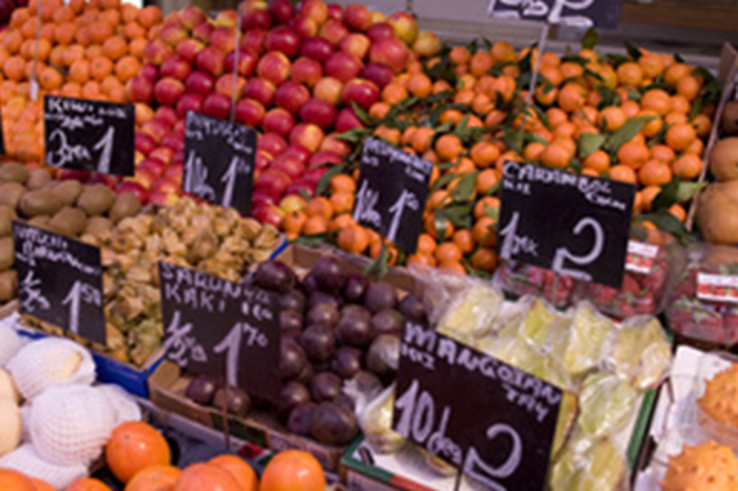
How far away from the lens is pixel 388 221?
2.09 m

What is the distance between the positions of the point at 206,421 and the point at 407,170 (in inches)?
31.6

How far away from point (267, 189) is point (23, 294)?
91 cm

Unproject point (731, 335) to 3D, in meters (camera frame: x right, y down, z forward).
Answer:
(0.90, 0.22, 2.06)

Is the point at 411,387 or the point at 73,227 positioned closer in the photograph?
the point at 411,387

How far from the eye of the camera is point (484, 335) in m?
1.87

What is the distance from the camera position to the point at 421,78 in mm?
2925

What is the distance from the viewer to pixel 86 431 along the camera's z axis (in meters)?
1.54

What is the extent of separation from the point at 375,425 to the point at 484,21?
15.6 feet

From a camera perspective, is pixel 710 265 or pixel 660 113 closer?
pixel 710 265

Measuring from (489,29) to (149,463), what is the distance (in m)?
4.55

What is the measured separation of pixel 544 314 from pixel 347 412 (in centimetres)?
59

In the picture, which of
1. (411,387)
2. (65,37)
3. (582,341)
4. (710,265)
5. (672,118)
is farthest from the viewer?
(65,37)

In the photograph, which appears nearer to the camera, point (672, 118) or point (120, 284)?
point (120, 284)

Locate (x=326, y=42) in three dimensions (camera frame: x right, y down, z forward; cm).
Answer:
(-17, -80, 304)

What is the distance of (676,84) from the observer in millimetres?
2843

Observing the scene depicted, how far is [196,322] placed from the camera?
5.29 ft

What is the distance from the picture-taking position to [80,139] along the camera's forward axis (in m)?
2.42

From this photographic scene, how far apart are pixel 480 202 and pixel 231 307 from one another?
1.08 metres

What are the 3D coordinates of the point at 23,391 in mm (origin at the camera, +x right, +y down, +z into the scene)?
(-801, 340, 1716)

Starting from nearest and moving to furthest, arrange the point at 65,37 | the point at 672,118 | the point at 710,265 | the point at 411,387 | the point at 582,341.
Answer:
the point at 411,387 < the point at 582,341 < the point at 710,265 < the point at 672,118 < the point at 65,37

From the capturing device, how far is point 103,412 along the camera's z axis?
5.24ft

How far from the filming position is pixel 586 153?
256 cm
